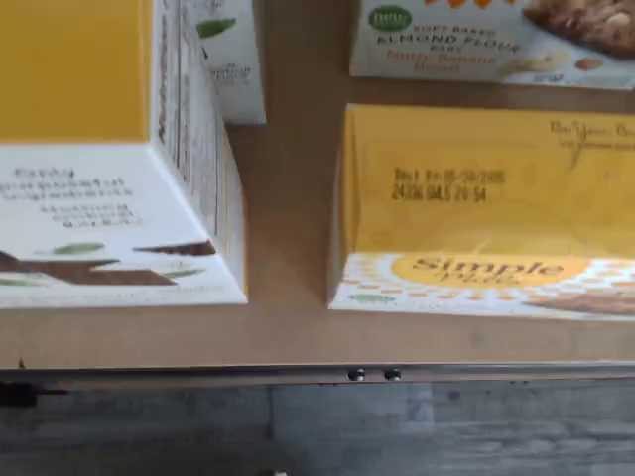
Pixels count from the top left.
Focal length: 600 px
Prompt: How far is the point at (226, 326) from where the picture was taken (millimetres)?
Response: 291 mm.

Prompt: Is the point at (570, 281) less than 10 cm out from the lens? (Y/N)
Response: N.

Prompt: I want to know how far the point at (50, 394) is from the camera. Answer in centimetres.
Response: 97.2 cm.

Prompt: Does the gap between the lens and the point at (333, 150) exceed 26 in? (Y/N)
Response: N.

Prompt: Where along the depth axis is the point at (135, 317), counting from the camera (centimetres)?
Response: 29.0 cm.

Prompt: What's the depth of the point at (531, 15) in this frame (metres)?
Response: 0.265 m.

